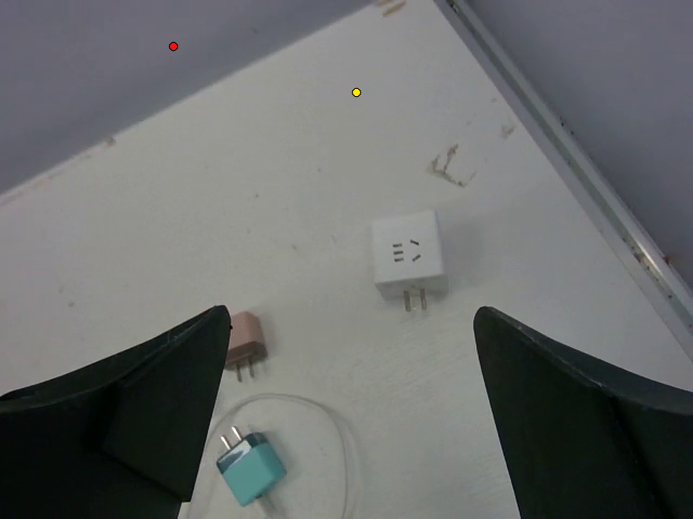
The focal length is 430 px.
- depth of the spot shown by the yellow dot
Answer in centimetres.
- 48.8 centimeters
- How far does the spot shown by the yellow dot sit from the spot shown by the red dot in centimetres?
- 23.9 centimeters
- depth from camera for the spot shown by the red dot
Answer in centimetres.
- 52.0 centimeters
